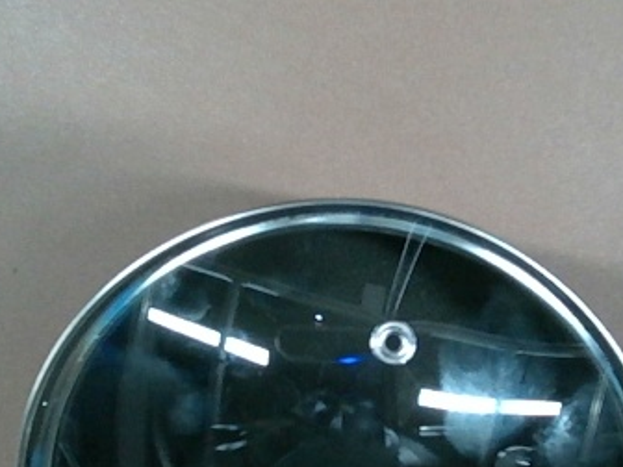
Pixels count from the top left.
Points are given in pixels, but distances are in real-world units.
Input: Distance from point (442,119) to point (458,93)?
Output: 1.0 cm
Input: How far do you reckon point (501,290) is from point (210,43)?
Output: 13.3 cm
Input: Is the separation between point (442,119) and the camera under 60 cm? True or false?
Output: true
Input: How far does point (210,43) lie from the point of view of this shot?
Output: 26.0 cm
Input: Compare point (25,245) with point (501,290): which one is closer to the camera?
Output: point (501,290)
